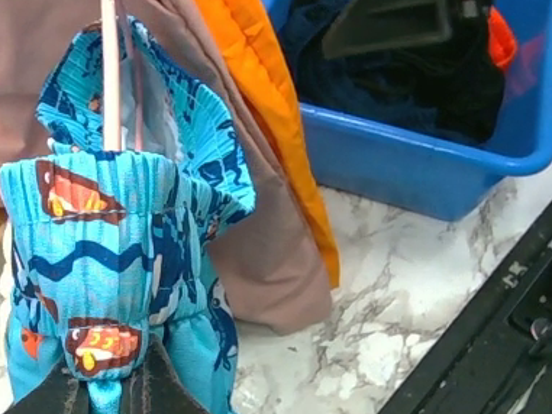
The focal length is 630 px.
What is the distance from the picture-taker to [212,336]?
16.2 cm

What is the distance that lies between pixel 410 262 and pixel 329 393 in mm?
172

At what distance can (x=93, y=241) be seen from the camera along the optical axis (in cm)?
10.4

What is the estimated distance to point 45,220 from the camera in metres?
0.105

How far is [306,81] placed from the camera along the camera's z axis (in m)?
0.680

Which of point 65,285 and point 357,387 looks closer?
point 65,285

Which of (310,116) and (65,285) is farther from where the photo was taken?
(310,116)

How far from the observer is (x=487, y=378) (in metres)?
0.610

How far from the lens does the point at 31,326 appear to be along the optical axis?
0.121 metres

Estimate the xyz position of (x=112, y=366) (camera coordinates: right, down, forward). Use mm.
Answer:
(-28, 28, 104)

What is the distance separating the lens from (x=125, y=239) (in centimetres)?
10.7

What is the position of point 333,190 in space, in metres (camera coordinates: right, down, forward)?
(0.060, -0.017, 0.723)

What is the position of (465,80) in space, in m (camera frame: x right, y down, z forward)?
(0.195, -0.132, 0.732)

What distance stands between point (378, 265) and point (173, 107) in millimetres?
496

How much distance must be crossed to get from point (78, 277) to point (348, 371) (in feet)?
1.701

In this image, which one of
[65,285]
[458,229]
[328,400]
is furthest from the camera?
[458,229]

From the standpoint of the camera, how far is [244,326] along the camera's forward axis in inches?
23.83

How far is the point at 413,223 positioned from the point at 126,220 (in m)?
0.624

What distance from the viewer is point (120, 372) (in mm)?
104

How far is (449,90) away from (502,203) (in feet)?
0.444

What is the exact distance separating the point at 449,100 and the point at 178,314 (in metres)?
0.627

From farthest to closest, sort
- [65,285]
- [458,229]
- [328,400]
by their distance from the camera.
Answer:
[458,229] → [328,400] → [65,285]
